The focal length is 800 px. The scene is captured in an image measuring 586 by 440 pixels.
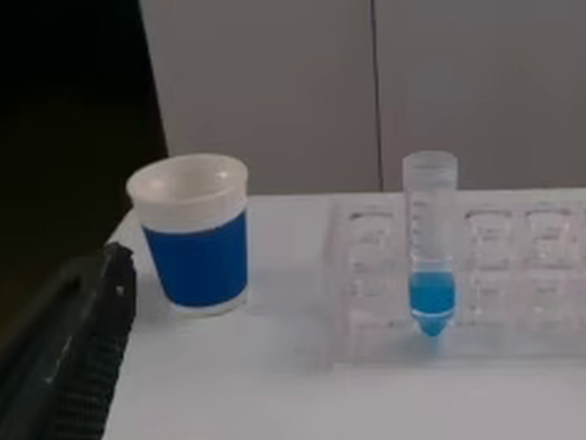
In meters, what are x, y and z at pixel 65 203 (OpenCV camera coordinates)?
(-0.706, -0.044, 2.589)

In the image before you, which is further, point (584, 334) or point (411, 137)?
point (411, 137)

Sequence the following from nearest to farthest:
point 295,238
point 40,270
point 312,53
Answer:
point 295,238
point 312,53
point 40,270

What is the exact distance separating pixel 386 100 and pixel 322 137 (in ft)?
0.451

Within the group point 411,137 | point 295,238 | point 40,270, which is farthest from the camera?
point 40,270

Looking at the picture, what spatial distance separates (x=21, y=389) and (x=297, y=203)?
60.6 centimetres

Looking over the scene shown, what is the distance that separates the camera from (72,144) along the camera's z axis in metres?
3.012

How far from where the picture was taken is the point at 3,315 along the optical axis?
203.8 cm

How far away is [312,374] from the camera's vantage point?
18.99 inches

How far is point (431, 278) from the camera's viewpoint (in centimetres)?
46.7

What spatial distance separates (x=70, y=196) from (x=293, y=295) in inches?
85.70

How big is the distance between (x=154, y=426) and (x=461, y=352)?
18.9 cm

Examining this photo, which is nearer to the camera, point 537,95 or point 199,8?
point 199,8

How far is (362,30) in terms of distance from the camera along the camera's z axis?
142.2 centimetres

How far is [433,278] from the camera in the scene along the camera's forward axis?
0.467m

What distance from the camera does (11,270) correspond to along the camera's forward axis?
224.4 cm

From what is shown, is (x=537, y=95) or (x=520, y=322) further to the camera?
(x=537, y=95)

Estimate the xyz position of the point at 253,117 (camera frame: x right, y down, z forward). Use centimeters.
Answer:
(-6.3, -17.1, 139.3)

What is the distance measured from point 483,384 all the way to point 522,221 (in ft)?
0.346

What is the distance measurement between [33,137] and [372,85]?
1989 mm

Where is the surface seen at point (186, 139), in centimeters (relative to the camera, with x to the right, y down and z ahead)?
(-17.1, -12.9, 135.7)

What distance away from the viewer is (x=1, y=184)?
277.0 centimetres

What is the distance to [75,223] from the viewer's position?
2459 mm
